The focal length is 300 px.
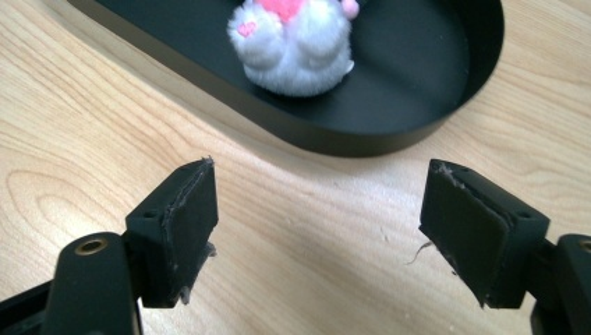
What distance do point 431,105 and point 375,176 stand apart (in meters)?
0.054

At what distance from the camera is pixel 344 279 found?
140mm

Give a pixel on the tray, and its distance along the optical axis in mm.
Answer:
[418, 69], 178 mm

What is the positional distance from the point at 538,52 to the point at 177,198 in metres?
0.230

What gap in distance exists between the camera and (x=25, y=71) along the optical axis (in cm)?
17.1

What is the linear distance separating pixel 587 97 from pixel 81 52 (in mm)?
300

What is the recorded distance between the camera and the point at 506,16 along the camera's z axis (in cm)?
19.9

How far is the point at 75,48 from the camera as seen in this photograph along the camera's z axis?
17.7 cm

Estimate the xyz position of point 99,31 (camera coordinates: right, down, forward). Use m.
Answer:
(-0.118, -0.082, 0.182)

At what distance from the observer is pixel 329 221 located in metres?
0.149

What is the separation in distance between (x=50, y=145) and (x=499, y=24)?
0.238 meters

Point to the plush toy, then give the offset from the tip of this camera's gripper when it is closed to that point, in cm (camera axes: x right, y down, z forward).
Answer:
(293,48), offset (-1.0, -5.8, 1.8)

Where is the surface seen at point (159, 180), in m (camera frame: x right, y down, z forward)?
(-0.068, 0.007, 0.152)

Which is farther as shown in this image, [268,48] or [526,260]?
[268,48]

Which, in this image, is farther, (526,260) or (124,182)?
(124,182)

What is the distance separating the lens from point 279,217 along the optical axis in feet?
0.486

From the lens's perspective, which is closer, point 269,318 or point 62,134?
point 269,318

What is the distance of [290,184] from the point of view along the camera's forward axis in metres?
0.154

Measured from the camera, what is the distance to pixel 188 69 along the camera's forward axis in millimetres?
156
